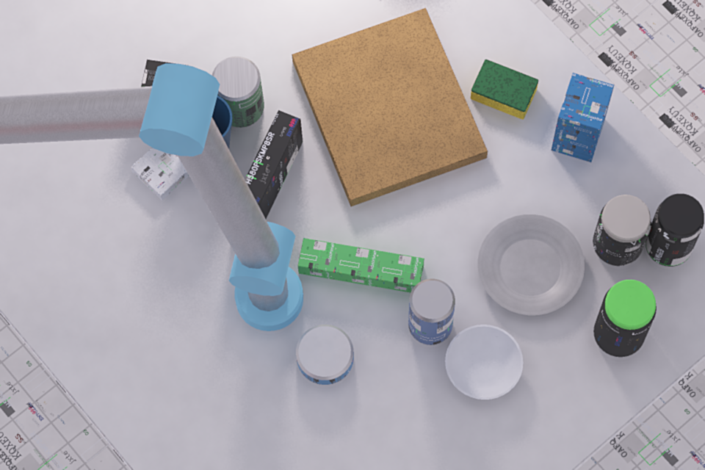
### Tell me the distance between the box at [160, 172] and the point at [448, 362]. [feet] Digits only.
1.7

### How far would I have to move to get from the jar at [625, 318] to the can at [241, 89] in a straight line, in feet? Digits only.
2.2

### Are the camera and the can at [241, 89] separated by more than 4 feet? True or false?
True

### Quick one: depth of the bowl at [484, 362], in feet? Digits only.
9.5

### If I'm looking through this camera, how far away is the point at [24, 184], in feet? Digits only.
9.8

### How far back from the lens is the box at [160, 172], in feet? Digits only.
9.7

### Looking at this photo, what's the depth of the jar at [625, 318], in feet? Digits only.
9.0

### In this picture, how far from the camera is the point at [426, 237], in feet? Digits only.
9.7

